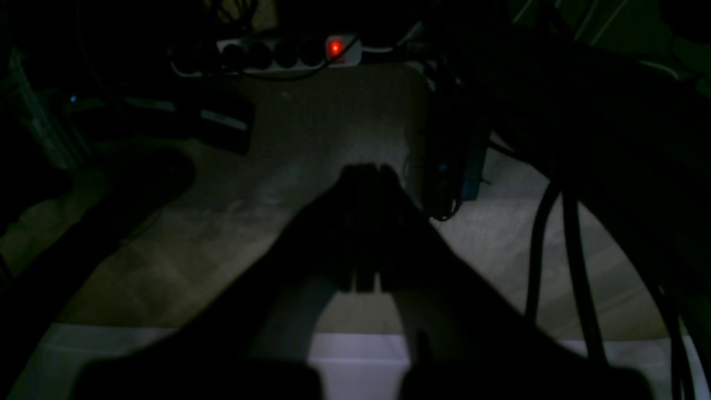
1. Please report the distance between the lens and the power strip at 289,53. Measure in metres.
approximately 0.416 metres
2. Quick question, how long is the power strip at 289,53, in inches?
approximately 8.2 inches
